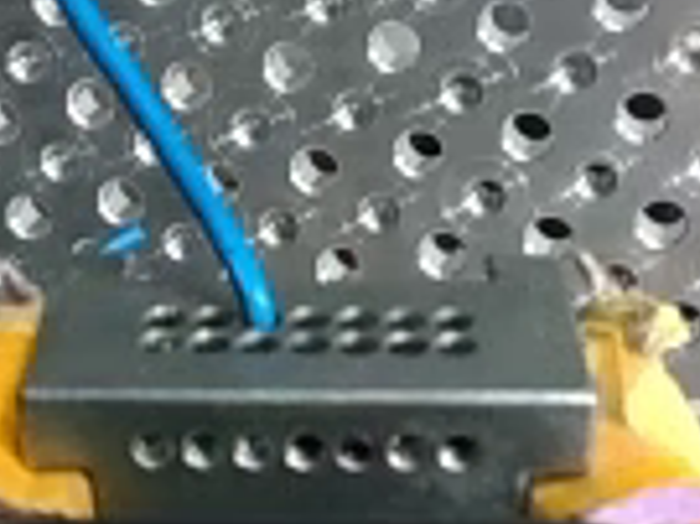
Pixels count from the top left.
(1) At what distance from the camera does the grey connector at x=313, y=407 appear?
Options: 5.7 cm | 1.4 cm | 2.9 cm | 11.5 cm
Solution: 11.5 cm
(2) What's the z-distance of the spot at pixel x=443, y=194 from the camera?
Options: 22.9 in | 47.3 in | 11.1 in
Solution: 11.1 in
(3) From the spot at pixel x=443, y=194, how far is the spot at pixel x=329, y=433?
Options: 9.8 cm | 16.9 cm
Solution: 16.9 cm
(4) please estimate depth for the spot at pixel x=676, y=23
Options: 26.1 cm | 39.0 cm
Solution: 26.1 cm
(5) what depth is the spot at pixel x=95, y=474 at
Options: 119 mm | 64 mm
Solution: 119 mm
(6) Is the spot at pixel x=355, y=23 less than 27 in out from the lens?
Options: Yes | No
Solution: Yes
